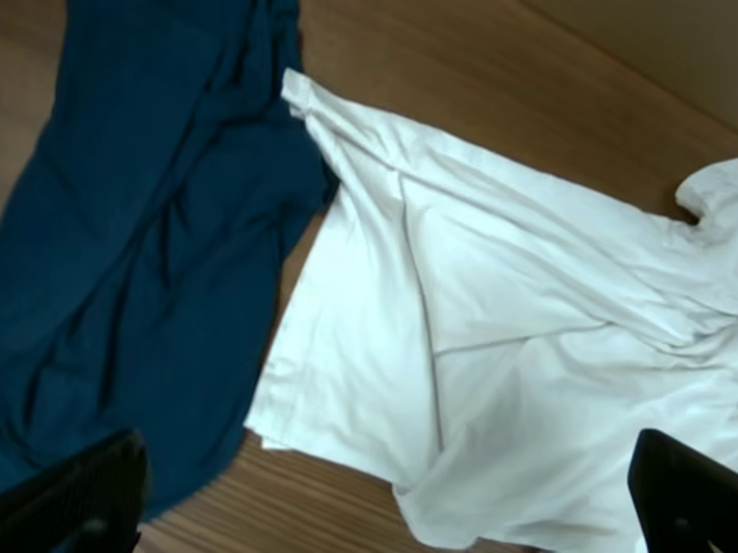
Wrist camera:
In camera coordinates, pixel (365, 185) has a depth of 0.472 m.
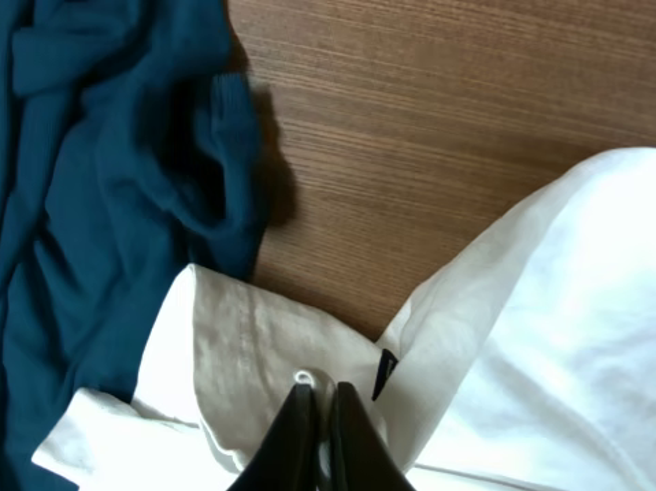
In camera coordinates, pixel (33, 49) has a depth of 0.197 m.
